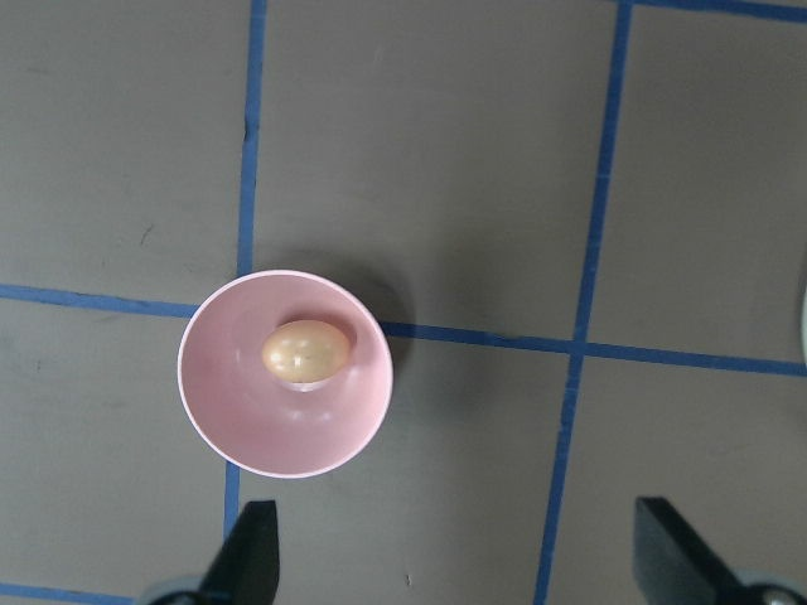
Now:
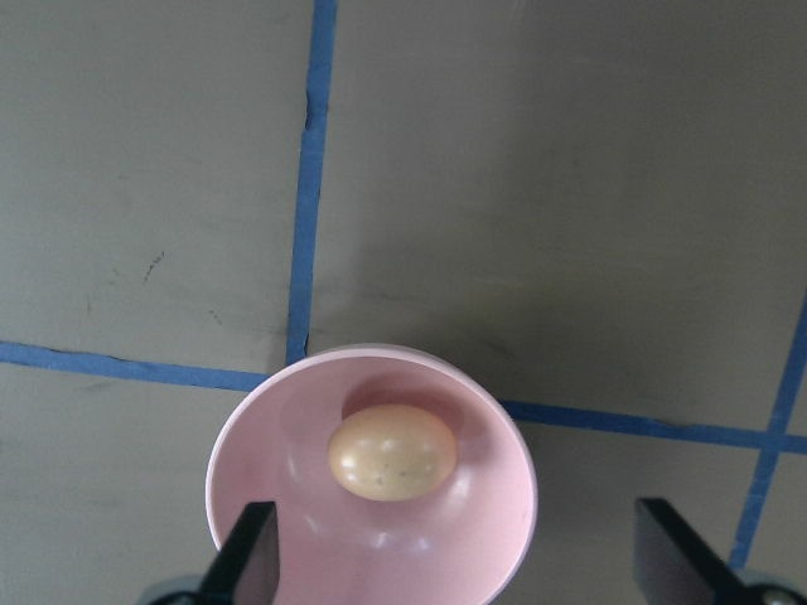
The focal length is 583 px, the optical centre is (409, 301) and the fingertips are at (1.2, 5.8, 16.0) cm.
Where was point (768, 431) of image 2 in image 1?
[573, 340]
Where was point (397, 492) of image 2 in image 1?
[306, 373]
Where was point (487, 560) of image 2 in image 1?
[366, 422]
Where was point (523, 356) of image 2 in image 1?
[399, 290]
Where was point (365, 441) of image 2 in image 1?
[286, 341]
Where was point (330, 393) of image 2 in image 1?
[266, 313]
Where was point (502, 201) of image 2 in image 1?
[376, 184]
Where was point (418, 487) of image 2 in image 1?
[321, 372]
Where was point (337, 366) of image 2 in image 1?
[266, 288]
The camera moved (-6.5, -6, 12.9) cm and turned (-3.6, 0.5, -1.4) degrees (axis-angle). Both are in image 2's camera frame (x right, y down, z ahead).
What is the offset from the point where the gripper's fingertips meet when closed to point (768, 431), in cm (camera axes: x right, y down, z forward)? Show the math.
In image 1: (573, 340)
Lens distortion: small
With the camera's turn undone = (573, 340) rotated by (3.6, -0.5, 1.4) degrees = (567, 307)
Shift in x = 567 - 768 = -201 px
Pixels from centre = 567 - 409 = 158 px
Depth = (focal length × move right - pixels from centre × move ahead) / shift = (583 × (-6.5) - 158 × 12.9) / (-201) = (-3789.5 - 2038.2) / (-201) = -5827.7 / (-201) = 29.0 cm
Right of the camera = (x - centre x) × depth / focal length = (768 - 409) × 29.0 / 583 = 17.9 cm
Down from the camera = (y - centre y) × depth / focal length = (431 - 301) × 29.0 / 583 = 6.5 cm
From the fingertips = (right, down, depth) - fingertips = (17.9, 6.5, 29.0) - (1.2, 5.8, 16.0) = (16.7, 0.7, 13.0) cm
Between the fingers? no
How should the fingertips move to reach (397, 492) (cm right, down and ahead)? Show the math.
In image 1: (306, 373)
Lens distortion: small
With the camera's turn undone = (306, 373) rotated by (3.6, -0.5, 1.4) degrees = (300, 334)
Shift in y = 334 - 492 = -158 px
Pixels from centre = 334 - 301 = 33 px
Depth = (focal length × move down - pixels from centre × move ahead) / shift = (583 × (-6) - 33 × 12.9) / (-158) = (-3498 - 425.7) / (-158) = -3923.7 / (-158) = 24.8 cm
Right of the camera = (x - centre x) × depth / focal length = (397 - 409) × 24.8 / 583 = -0.5 cm
Down from the camera = (y - centre y) × depth / focal length = (492 - 301) × 24.8 / 583 = 8.1 cm
From the fingertips = (right, down, depth) - fingertips = (-0.5, 8.1, 24.8) - (1.2, 5.8, 16.0) = (-1.7, 2.3, 8.8) cm
Between the fingers? no
